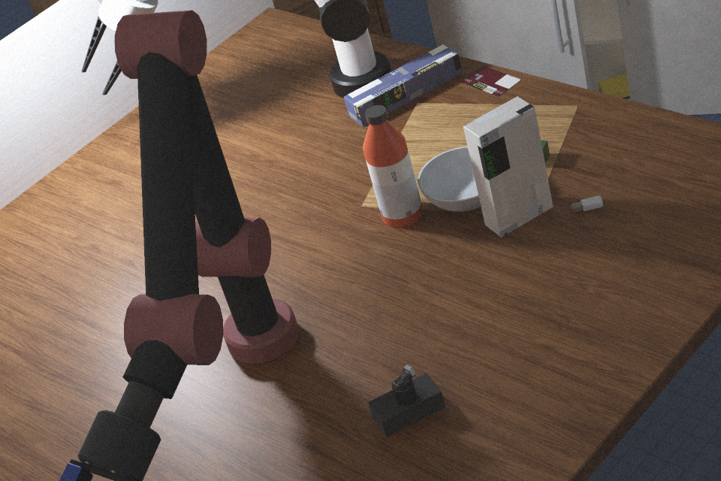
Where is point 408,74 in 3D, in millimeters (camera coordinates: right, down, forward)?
(79, -270, 2392)

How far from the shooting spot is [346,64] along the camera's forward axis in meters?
2.422

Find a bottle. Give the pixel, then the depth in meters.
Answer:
(390, 170), 2.086 meters

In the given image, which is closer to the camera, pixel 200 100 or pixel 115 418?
pixel 115 418

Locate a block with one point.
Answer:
(409, 414)

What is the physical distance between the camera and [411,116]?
2.367 meters

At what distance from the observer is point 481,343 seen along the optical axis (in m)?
1.919

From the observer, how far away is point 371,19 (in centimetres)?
334.9

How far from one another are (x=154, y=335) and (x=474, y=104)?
3.041ft

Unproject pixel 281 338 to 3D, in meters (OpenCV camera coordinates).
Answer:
(-0.106, 0.131, 1.972)

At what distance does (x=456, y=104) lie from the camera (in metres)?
2.364

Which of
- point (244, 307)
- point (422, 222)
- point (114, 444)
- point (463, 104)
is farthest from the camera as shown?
point (463, 104)

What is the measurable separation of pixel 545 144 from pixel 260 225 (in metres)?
0.501

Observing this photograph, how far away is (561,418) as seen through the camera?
178.6cm

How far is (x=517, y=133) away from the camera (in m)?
2.003

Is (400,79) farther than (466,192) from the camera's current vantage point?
Yes

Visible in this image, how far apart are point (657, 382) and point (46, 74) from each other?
1164mm

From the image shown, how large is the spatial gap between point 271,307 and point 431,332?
8.54 inches

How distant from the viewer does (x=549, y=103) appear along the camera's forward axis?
230.7 cm
